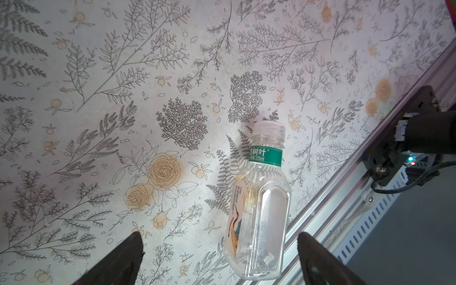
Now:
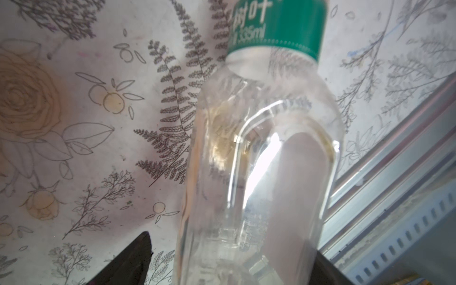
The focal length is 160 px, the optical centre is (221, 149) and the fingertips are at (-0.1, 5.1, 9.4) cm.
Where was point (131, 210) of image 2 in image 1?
[198, 225]
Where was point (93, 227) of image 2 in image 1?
[179, 234]
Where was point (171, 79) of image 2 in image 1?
[223, 163]
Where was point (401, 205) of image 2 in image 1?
[337, 227]
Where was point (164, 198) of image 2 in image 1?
[214, 219]
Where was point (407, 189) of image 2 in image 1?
[340, 218]
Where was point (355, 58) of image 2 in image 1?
[300, 153]
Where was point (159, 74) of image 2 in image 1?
[219, 162]
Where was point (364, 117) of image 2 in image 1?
[309, 179]
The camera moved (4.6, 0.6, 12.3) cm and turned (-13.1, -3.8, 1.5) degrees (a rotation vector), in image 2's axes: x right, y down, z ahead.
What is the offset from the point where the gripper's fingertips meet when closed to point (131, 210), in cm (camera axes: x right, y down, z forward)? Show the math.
In image 1: (198, 225)
Lens distortion: small
Without the rotation = (198, 225) rotated by (13.1, 3.8, -1.5) degrees = (211, 184)
Parallax in x = 211 - 131 = 80 px
Pixels from centre = 211 - 221 = -10 px
Depth = (focal length * move right - pixels from centre * move ahead) / parallax = (160 * 4.6 - (-10) * 12.3) / 80 = (736 - (-123)) / 80 = 859 / 80 = 10.7 cm
Right of the camera ≈ -6.0 cm
Down from the camera ≈ 3.8 cm
Offset = (right, down, depth) - fingertips = (-6.0, 3.8, 10.7) - (-0.1, 5.1, 9.4) = (-5.9, -1.3, 1.3) cm
Would closing now pinch that exact spot? no
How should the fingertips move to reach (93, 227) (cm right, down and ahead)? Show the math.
In image 1: (179, 234)
Lens distortion: small
Without the rotation = (179, 234) rotated by (13.1, 3.8, -1.5) degrees = (195, 191)
Parallax in x = 195 - 93 = 102 px
Pixels from centre = 195 - 221 = -26 px
Depth = (focal length * move right - pixels from centre * move ahead) / parallax = (160 * 4.6 - (-26) * 12.3) / 102 = (736 - (-319.8)) / 102 = 1055.8 / 102 = 10.4 cm
Right of the camera ≈ -8.3 cm
Down from the camera ≈ 4.7 cm
Offset = (right, down, depth) - fingertips = (-8.3, 4.7, 10.4) - (-0.1, 5.1, 9.4) = (-8.2, -0.4, 1.0) cm
Would closing now pinch that exact spot? no
